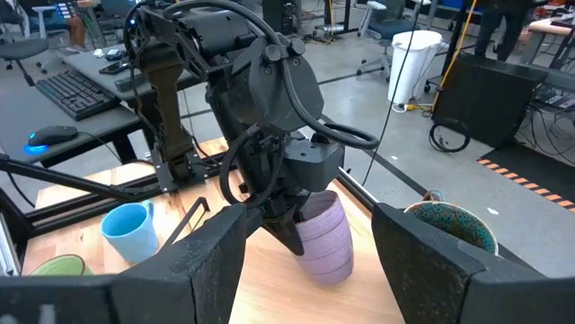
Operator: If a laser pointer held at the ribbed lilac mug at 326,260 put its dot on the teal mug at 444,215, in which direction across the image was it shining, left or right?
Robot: right
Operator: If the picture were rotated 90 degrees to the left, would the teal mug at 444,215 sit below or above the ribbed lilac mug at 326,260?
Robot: above
